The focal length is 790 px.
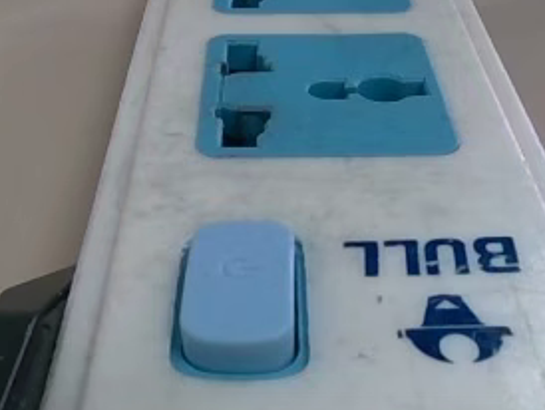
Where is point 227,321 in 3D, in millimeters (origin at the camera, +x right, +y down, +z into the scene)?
(-4, 11, 71)

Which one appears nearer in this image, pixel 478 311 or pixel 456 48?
pixel 478 311

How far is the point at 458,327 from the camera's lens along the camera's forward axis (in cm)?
7.5

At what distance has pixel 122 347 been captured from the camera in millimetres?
72

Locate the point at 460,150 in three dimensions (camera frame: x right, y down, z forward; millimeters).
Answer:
(23, -7, 98)

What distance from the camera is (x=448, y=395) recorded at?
0.07 meters

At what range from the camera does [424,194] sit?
90mm

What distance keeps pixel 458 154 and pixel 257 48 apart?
1.49 inches

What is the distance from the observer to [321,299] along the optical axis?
77mm

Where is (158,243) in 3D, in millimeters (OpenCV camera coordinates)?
(-12, 4, 84)

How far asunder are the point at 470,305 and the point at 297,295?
0.02m

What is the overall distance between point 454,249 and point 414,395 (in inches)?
0.76

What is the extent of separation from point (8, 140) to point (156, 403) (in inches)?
4.22

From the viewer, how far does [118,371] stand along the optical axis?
0.230 feet

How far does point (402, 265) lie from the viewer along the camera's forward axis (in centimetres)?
8.1

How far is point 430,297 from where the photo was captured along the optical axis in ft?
0.26

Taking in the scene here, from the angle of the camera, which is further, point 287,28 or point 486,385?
point 287,28

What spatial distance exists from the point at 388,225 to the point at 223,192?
0.063 ft

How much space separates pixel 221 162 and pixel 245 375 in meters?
0.03

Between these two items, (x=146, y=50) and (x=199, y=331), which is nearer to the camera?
(x=199, y=331)

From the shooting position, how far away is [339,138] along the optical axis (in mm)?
99
